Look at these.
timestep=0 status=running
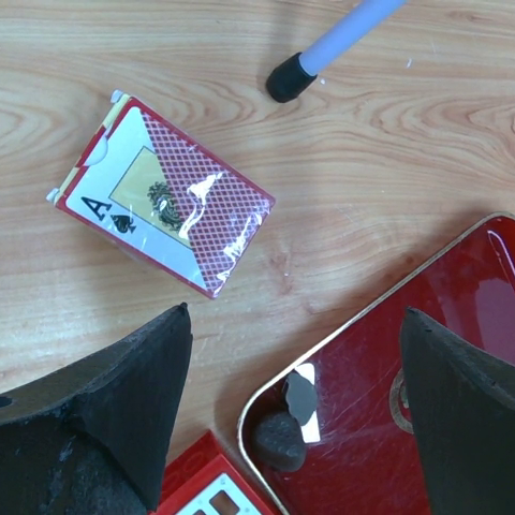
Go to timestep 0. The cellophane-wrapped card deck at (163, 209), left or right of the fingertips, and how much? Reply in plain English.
Taken left-right from the claw, the cellophane-wrapped card deck at (163, 209) is located 6.7 centimetres to the left.

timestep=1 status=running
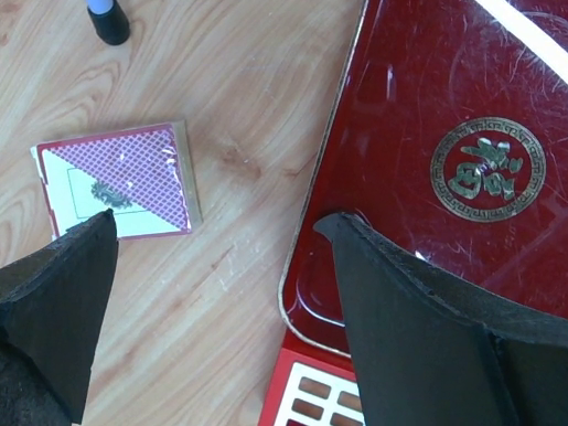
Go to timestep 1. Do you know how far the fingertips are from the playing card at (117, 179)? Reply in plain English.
The gap from the gripper tips to the playing card at (117, 179) is around 14.6 centimetres.

